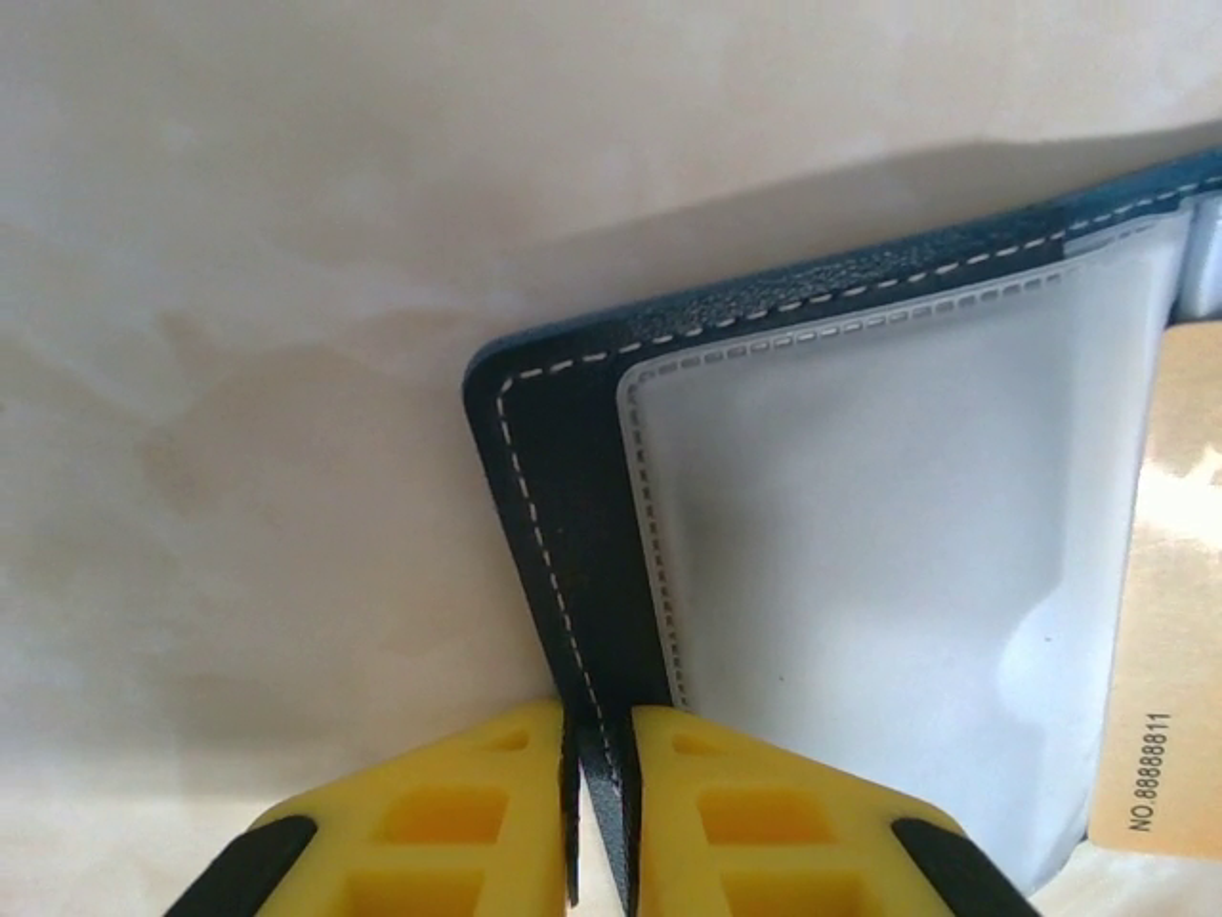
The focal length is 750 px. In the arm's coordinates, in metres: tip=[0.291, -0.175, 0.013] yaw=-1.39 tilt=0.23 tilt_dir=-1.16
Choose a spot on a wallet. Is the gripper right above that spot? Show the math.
Wallet: at (816, 497)
Spot straight below the gripper: (604, 739)
Offset right in the picture ≈ 0.022 m
Offset up in the picture ≈ 0.034 m
Picture right, in the arm's axes = (cos(yaw), sin(yaw)) = (cos(-1.39), sin(-1.39)) = (0.180, -0.984)
Picture up, in the arm's axes = (-sin(yaw), cos(yaw)) = (0.984, 0.180)
Move = offset right × picture right + offset up × picture up = 0.022 × (0.180, -0.984) + 0.034 × (0.984, 0.180) = (0.037, -0.016) m
Target = tip + move = (0.291, -0.175) + (0.037, -0.016) = (0.328, -0.191) m
Distance to move = √(0.037² + (-0.016)²) = 0.040 m
Lined up (within 0.02 m)? 0.040 ≥ 0.02, so no
